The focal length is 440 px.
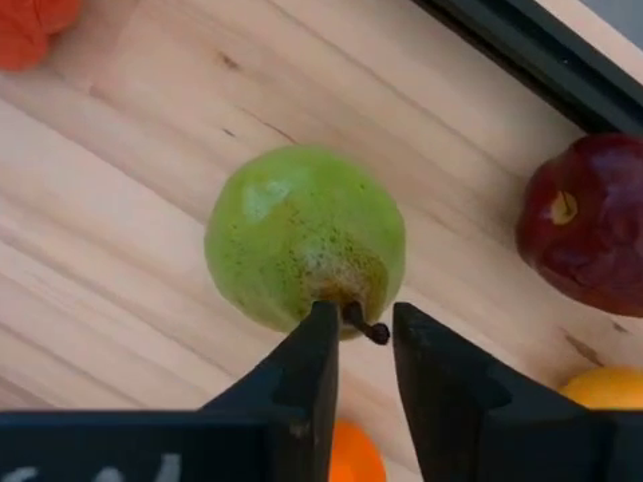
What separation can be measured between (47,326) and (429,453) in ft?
0.652

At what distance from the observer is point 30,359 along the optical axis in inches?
8.34

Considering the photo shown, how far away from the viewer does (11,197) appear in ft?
0.655

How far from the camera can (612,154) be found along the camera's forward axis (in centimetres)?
15.4

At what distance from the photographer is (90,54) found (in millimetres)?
190

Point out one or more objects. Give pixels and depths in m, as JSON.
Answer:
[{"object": "green pear", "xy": [304, 241], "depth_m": 0.134}]

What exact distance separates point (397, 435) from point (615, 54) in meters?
0.205

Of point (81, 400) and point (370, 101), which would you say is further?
point (81, 400)

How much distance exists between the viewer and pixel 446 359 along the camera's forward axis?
0.240 feet

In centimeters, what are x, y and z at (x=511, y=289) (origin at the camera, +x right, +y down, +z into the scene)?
(9.3, 2.4, 21.0)

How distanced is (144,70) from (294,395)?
17.9cm

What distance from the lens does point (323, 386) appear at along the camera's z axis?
2.75 inches

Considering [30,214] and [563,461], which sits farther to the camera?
[30,214]

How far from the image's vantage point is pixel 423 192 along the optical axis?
0.202 m

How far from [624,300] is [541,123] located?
0.087 metres

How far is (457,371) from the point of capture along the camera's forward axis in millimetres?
69

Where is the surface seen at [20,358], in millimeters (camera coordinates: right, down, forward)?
(-146, 57, 212)

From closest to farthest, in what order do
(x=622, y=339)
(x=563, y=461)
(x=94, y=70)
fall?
(x=563, y=461) < (x=94, y=70) < (x=622, y=339)
